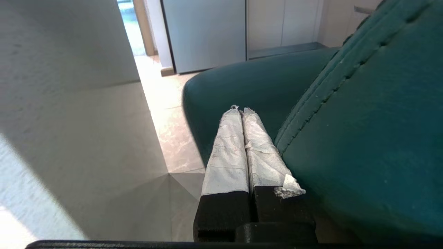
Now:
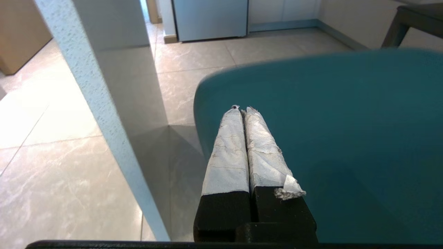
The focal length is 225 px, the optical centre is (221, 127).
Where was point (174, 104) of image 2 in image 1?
[174, 147]
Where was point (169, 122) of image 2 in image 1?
[169, 170]
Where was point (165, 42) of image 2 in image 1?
[162, 75]
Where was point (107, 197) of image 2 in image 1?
out of view
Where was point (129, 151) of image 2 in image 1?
out of view
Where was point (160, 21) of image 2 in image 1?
[156, 53]
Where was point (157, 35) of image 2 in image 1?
[154, 68]
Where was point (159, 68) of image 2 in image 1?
[156, 104]
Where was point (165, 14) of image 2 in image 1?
[161, 45]
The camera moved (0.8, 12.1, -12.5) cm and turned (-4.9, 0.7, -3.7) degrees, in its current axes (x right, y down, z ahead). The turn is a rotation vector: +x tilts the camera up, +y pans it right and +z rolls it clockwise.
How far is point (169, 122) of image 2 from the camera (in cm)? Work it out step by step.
In image 1: (169, 170)
Lens distortion: small
With the camera's turn undone = (169, 170) rotated by (4.9, -0.7, 3.7) degrees = (165, 147)
Shift in y = 147 - 122 = 25 px
Pixels from centre = 147 - 127 = 20 px
Depth = (focal length * move down - pixels from centre * move ahead) / shift = (225 * 12.1 - 20 * (-12.5)) / 25 = (2722.5 - (-250)) / 25 = 2972.5 / 25 = 118.9 cm
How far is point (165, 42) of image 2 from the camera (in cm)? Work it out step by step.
In image 1: (162, 75)
Lens distortion: small
With the camera's turn undone = (162, 75) rotated by (4.9, -0.7, 3.7) degrees = (162, 50)
Shift in y = 50 - 42 = 8 px, too small to triangulate
Depth by eye ≈ 202.9 cm
